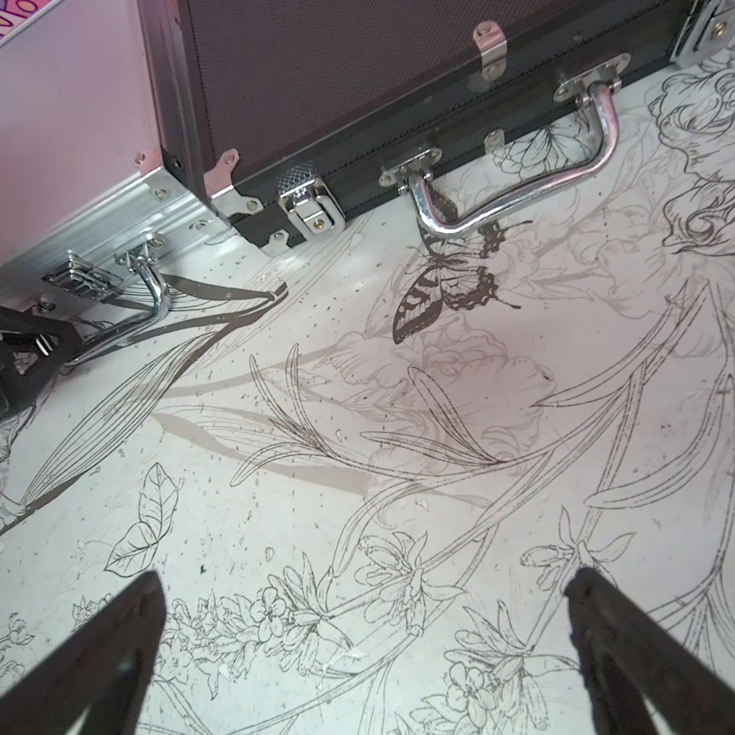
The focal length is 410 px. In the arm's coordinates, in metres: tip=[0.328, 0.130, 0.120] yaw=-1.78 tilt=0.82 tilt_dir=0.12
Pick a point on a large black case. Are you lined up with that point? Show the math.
Large black case: pixel (320, 87)
Spot straight below the gripper: (444, 548)
Error right in the image ~ -0.043 m
Error up in the image ~ 0.207 m
Image right, in the arm's axes = (cos(yaw), sin(yaw)) = (cos(-1.78), sin(-1.78)) = (-0.208, -0.978)
Image up, in the arm's axes = (-sin(yaw), cos(yaw)) = (0.978, -0.208)
Move = error right * image right + error up * image up = -0.043 * (-0.208, -0.978) + 0.207 * (0.978, -0.208) = (0.211, -0.001) m
Goal = tip + move = (0.328, 0.130) + (0.211, -0.001) = (0.539, 0.129) m
Length of the move = sqrt(0.211**2 + (-0.001)**2) = 0.211 m
Lined up (within 0.02 m)? 0.211 >= 0.02, so no
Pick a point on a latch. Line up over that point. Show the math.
Latch: pixel (308, 203)
Spot straight below the gripper: (444, 548)
Error right in the image ~ -0.058 m
Error up in the image ~ 0.162 m
Image right, in the arm's axes = (cos(yaw), sin(yaw)) = (cos(-1.78), sin(-1.78)) = (-0.208, -0.978)
Image up, in the arm's axes = (-sin(yaw), cos(yaw)) = (0.978, -0.208)
Move = error right * image right + error up * image up = -0.058 * (-0.208, -0.978) + 0.162 * (0.978, -0.208) = (0.170, 0.023) m
Goal = tip + move = (0.328, 0.130) + (0.170, 0.023) = (0.498, 0.153) m
Length of the move = sqrt(0.170**2 + 0.023**2) = 0.172 m
Already lined up (within 0.02 m)? 0.172 >= 0.02, so no
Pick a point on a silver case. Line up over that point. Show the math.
Silver case: pixel (54, 120)
Spot straight below the gripper: (444, 548)
Error right in the image ~ -0.241 m
Error up in the image ~ 0.247 m
Image right, in the arm's axes = (cos(yaw), sin(yaw)) = (cos(-1.78), sin(-1.78)) = (-0.208, -0.978)
Image up, in the arm's axes = (-sin(yaw), cos(yaw)) = (0.978, -0.208)
Move = error right * image right + error up * image up = -0.241 * (-0.208, -0.978) + 0.247 * (0.978, -0.208) = (0.292, 0.184) m
Goal = tip + move = (0.328, 0.130) + (0.292, 0.184) = (0.620, 0.314) m
Length of the move = sqrt(0.292**2 + 0.184**2) = 0.345 m
Already lined up (within 0.02 m)? 0.345 >= 0.02, so no
